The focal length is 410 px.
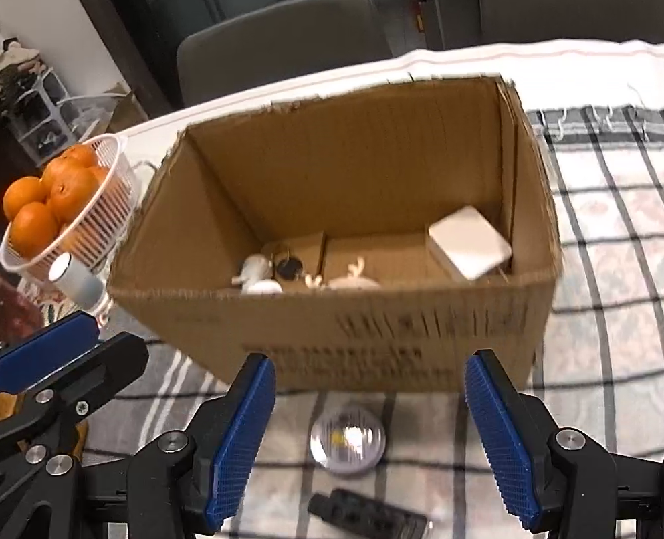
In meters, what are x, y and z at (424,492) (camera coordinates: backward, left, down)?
(-0.235, -0.057, 0.146)

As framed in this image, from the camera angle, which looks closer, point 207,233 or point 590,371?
point 590,371

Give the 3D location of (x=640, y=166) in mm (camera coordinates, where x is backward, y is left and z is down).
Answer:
(-316, -305, -101)

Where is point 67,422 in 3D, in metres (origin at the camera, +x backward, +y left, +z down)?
(-0.103, 0.083, 0.048)

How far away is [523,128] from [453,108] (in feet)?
0.214

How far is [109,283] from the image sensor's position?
212mm

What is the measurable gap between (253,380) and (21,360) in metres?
0.107

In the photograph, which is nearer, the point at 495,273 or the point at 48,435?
the point at 48,435

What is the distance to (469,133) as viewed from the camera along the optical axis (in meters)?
0.251

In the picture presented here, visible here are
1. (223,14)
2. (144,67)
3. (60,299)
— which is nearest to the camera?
(60,299)

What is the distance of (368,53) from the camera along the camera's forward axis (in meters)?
0.566

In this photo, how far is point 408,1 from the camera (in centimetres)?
241.4

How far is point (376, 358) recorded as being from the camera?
0.214m

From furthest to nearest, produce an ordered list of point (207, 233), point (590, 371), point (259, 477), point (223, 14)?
point (223, 14) → point (207, 233) → point (259, 477) → point (590, 371)

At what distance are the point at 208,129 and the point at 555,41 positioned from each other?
0.512m

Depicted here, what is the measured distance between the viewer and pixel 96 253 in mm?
475

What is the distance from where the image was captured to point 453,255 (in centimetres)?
28.5

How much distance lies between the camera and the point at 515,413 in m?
0.080

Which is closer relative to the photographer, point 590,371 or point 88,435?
point 590,371

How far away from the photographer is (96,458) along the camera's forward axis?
1.050 feet

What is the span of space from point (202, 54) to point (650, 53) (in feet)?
2.388

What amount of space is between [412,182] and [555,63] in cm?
35.5

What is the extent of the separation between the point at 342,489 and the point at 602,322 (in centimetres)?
22.0
